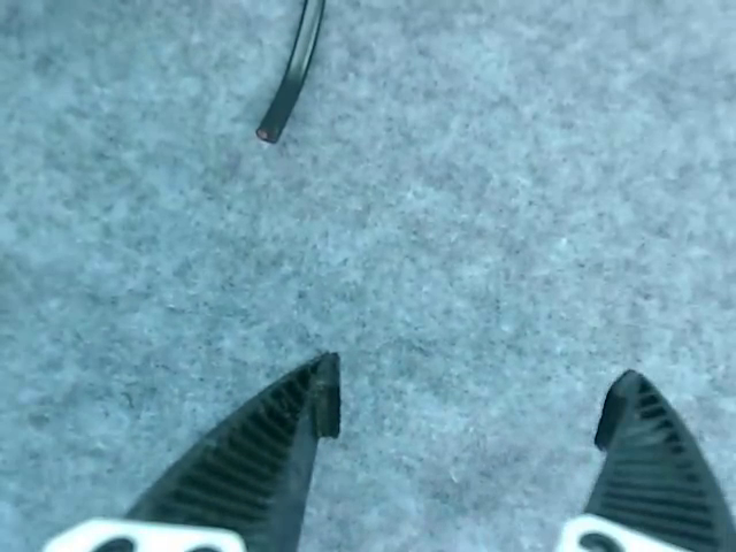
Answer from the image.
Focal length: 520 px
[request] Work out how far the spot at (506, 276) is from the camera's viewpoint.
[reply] Approximately 13.4 cm
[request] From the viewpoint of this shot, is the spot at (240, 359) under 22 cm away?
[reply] Yes
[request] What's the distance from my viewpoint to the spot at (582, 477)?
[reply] Approximately 13.2 cm
